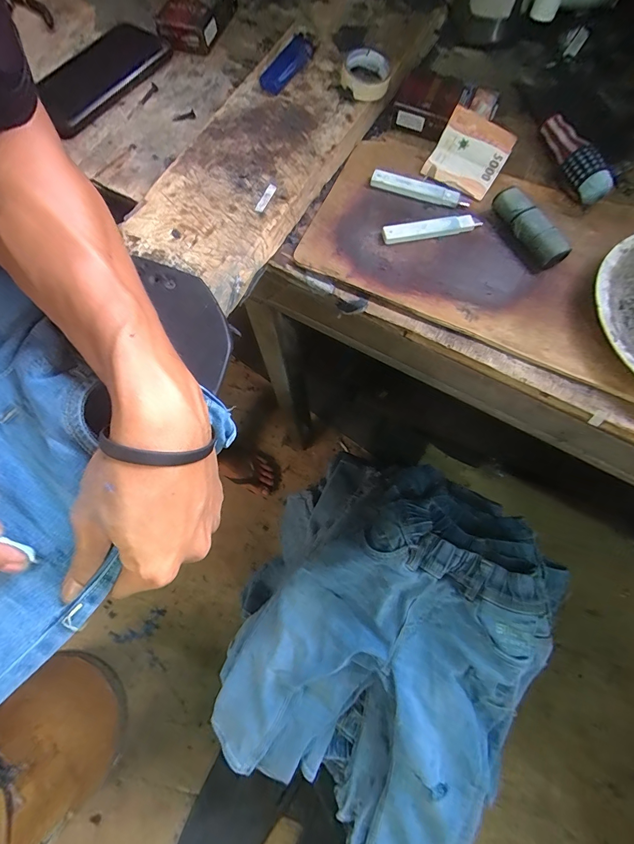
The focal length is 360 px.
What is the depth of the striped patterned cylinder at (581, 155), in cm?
34.5
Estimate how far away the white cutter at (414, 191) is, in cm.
34.3
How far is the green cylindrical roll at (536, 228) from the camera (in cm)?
32.3
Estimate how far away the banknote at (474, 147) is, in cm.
34.6
